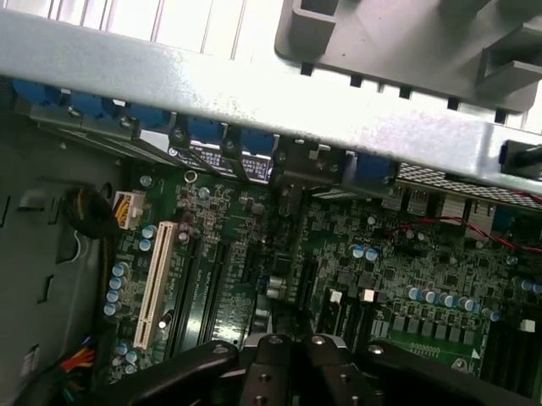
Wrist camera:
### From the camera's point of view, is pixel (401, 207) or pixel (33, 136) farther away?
Pixel (401, 207).

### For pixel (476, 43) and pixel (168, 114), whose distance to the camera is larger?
Pixel (476, 43).

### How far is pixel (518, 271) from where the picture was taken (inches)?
~10 inches.

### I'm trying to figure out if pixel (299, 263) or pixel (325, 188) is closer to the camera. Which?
Pixel (325, 188).

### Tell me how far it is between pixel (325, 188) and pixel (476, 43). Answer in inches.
~8 inches.

